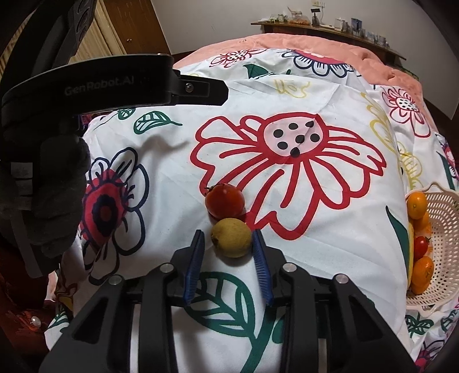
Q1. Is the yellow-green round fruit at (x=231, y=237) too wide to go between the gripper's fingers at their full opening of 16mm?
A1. yes

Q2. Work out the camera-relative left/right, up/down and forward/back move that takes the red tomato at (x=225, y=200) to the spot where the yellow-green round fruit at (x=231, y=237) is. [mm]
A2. right 4mm, down 23mm and back 18mm

